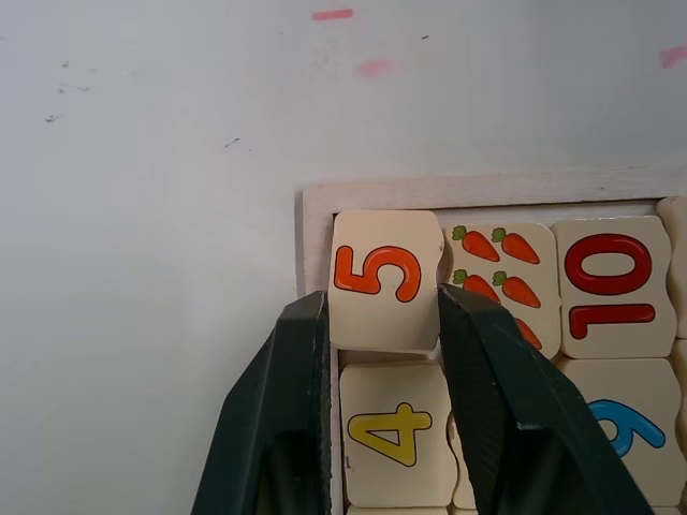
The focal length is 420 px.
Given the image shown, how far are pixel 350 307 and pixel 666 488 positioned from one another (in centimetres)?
9.0

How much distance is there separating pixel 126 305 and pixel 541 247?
0.116 m

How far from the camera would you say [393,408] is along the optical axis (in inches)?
4.29

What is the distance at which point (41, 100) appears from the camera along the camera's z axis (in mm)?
127

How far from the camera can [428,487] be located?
107 mm

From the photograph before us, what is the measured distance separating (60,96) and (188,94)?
0.040m

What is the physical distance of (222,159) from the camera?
122 mm

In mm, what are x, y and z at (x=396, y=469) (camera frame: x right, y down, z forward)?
(14, 55, 108)

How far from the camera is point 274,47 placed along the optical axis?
123mm

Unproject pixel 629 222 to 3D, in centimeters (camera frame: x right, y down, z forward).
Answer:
(7.4, -0.9, 10.8)

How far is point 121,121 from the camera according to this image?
12.5 cm

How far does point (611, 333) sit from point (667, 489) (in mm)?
40

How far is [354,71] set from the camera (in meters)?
0.121

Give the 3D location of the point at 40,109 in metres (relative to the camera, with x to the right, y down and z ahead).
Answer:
(-0.092, -0.045, 0.127)

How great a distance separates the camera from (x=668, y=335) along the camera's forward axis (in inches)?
4.13

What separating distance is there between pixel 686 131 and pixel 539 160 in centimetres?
4.0

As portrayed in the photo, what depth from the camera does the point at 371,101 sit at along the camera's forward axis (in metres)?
0.120

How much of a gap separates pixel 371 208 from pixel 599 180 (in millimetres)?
61
